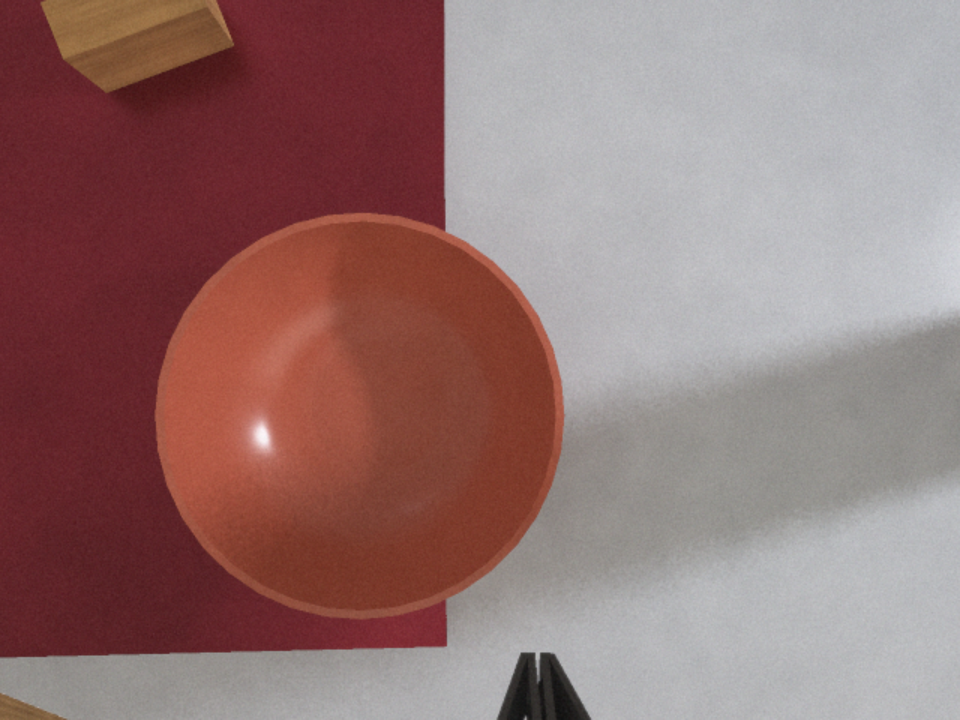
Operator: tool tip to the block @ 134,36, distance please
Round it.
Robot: 26 cm
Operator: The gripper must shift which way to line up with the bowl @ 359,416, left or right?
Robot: left
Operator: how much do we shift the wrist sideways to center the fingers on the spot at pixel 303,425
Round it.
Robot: left by 9 cm
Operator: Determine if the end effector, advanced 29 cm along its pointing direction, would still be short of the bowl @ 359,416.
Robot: no
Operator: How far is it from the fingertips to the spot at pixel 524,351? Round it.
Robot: 12 cm
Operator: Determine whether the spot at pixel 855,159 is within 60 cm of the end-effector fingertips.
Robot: yes
